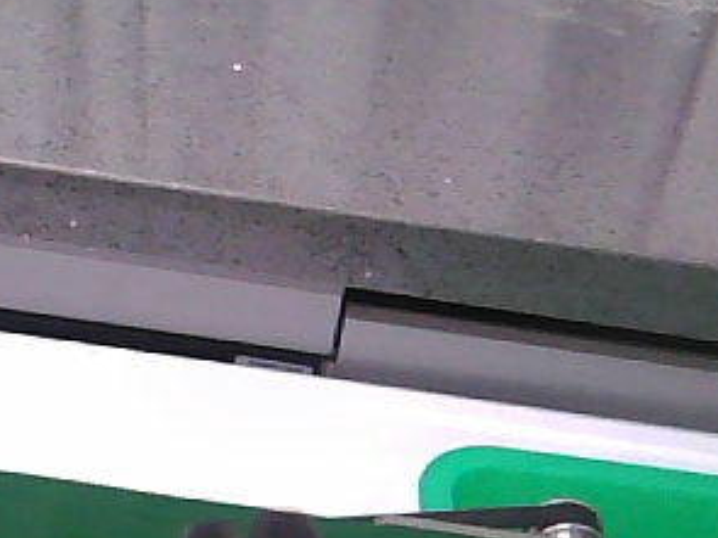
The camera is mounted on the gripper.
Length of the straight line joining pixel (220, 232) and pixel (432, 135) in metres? 0.149
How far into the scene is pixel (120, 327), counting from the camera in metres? 0.589
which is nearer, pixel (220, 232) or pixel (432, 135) pixel (220, 232)
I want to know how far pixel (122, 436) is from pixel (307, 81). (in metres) 0.253
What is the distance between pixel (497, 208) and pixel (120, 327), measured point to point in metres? 0.193
